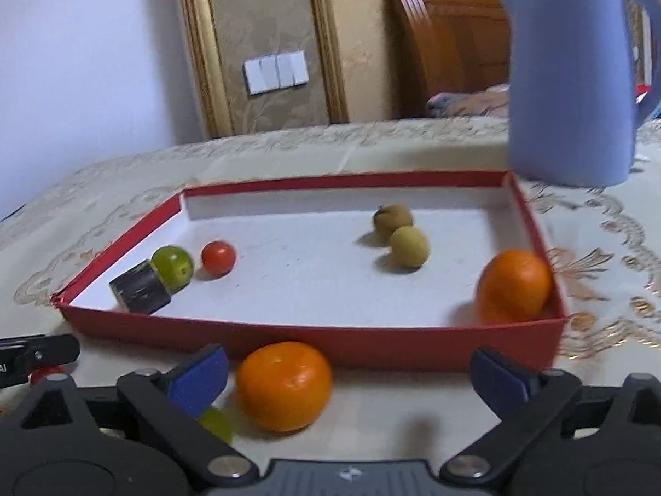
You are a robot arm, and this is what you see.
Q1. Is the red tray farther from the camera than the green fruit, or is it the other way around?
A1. the green fruit

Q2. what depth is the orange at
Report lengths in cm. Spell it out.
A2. seventeen centimetres

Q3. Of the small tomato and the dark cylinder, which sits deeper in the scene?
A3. the small tomato

